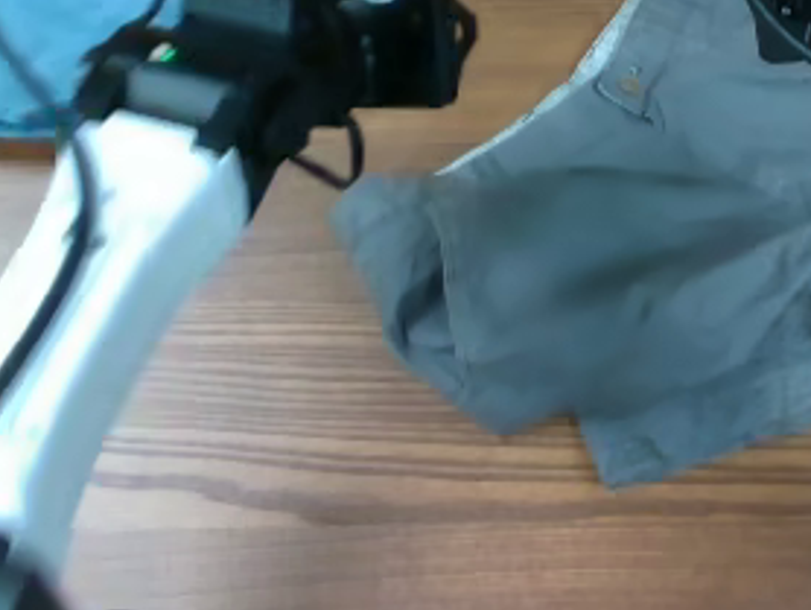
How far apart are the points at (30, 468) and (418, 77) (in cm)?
31.5
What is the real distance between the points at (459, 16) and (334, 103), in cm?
12.5
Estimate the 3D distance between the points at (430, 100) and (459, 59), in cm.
6.3
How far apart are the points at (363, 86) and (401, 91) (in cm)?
3.7
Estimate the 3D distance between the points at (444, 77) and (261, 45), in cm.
12.4
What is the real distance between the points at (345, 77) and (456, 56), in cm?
11.3
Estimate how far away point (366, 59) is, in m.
0.655
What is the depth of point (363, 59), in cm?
65.2
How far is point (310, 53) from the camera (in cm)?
61.5
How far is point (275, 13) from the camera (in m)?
0.574
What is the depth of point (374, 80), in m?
0.669
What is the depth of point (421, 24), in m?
0.680
